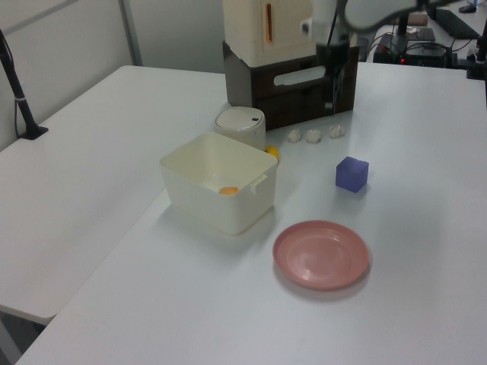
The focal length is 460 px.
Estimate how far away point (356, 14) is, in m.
0.842
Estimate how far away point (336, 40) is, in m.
0.985
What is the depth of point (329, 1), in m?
0.936
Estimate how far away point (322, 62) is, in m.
1.035
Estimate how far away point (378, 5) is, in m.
0.825
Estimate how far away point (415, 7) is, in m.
0.816
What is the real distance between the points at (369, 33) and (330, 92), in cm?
18.1
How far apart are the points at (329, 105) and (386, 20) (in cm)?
26.0
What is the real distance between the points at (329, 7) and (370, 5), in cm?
13.6
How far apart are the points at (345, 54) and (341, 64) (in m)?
0.022
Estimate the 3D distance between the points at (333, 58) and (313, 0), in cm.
13.2
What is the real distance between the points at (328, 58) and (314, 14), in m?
0.098
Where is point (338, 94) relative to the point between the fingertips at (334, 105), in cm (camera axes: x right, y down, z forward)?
1.7, -3.1, 2.7
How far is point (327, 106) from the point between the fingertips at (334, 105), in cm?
6.3
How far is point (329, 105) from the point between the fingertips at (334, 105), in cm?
6.5
